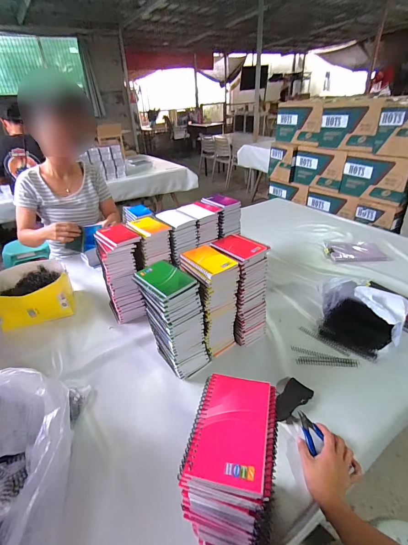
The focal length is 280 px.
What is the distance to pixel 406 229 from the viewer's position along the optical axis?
5.476 feet

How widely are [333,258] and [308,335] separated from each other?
0.462m

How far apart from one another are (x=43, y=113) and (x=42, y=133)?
82mm

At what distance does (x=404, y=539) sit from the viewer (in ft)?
1.953

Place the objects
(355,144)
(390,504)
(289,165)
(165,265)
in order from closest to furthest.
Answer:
(165,265)
(390,504)
(355,144)
(289,165)

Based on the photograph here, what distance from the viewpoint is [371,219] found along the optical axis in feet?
5.782

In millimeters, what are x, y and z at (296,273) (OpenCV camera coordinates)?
(347, 4, 1053)

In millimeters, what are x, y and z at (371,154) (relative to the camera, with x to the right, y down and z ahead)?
(1001, -708, 1675)

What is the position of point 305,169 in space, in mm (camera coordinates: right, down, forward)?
(757, -767, 2080)

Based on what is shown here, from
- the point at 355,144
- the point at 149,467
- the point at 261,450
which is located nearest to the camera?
the point at 261,450

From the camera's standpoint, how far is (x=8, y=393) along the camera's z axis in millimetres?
498

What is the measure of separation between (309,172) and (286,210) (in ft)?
1.924

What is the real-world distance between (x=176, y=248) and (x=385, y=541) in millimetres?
742

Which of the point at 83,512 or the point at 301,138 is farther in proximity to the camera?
the point at 301,138

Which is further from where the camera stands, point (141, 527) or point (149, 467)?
point (149, 467)

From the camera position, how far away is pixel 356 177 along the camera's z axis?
1805 mm

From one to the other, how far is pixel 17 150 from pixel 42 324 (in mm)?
1539

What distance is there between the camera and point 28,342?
822 mm

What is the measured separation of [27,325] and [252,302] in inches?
27.03

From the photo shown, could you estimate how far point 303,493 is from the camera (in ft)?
1.641

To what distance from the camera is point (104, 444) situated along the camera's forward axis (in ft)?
1.848

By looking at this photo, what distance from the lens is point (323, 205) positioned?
6.769ft

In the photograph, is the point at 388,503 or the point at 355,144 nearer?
the point at 388,503
